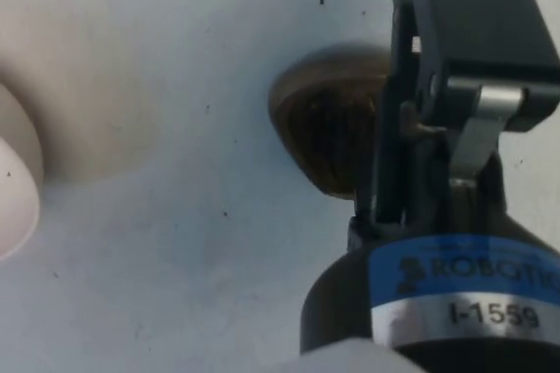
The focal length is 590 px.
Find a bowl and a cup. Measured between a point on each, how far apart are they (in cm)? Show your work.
Bowl: at (18, 187), depth: about 31.8 cm
Cup: at (324, 123), depth: about 30.9 cm
Gap across the image: about 16.5 cm
Depth gap = 31.8 - 30.9 = 0.9 cm
Distance = sqrt(gap across the image^2 + depth gap^2) = sqrt(16.5^2 + 0.9^2) = 16.5 cm
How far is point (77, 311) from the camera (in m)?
0.42
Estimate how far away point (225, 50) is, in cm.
28.8
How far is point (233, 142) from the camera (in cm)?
32.7
